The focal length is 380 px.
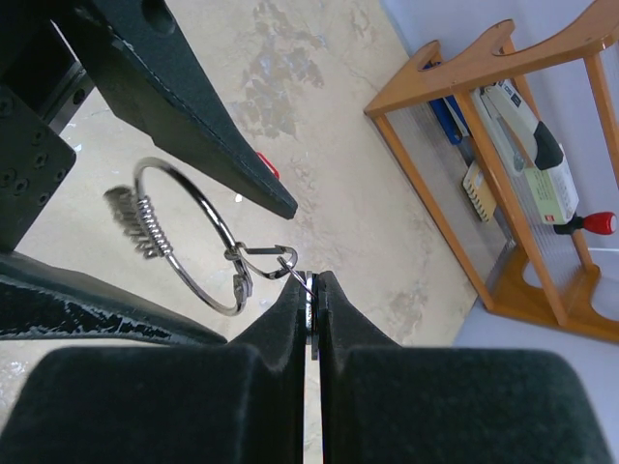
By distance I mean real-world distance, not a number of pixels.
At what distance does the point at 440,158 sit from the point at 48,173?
0.641m

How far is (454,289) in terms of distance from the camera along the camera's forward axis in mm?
704

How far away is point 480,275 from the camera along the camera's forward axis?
753 millimetres

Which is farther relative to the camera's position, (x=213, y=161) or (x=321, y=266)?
(x=321, y=266)

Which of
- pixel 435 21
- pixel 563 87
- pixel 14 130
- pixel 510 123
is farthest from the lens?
pixel 435 21

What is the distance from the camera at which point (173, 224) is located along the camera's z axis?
413 millimetres

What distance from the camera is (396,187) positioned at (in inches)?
24.00

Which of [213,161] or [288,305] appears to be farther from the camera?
[213,161]

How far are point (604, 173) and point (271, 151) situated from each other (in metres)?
0.540

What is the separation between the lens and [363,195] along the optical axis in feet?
1.869

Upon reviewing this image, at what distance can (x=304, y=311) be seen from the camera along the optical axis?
10.1 cm

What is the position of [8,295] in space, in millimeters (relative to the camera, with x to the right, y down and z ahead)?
(-66, 12, 80)

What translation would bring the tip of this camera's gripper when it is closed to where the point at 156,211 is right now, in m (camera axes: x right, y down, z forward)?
(-0.169, -0.043, 0.254)

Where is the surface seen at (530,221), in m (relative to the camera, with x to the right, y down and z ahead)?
(0.328, -0.023, 0.577)

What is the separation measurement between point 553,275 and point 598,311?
0.107 meters

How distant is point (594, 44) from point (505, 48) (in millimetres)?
173

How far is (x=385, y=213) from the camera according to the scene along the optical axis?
59.6 centimetres

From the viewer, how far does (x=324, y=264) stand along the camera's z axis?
53.1 centimetres

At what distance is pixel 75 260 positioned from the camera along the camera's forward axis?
0.361 m

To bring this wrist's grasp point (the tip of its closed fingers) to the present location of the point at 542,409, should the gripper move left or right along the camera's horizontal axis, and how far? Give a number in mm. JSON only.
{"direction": "right", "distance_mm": 20}

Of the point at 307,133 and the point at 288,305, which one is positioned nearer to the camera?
the point at 288,305

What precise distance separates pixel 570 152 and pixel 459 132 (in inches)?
6.98

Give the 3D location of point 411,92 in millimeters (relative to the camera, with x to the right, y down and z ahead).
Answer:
(125, -190, 496)

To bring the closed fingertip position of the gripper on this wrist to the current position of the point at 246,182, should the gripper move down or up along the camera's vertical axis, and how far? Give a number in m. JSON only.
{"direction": "up", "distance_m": 0.035}

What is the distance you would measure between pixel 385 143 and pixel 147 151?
0.350 meters

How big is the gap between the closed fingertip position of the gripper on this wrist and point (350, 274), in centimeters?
41.5

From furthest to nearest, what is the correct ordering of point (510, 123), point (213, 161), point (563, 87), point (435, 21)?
point (435, 21), point (563, 87), point (510, 123), point (213, 161)
